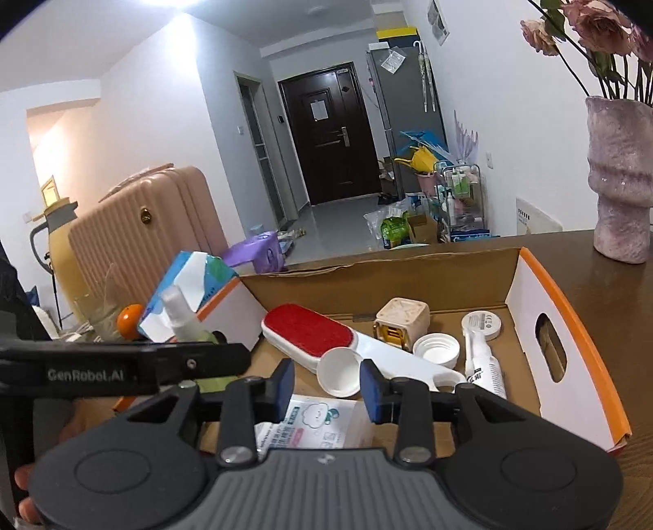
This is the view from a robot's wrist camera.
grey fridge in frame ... YES.
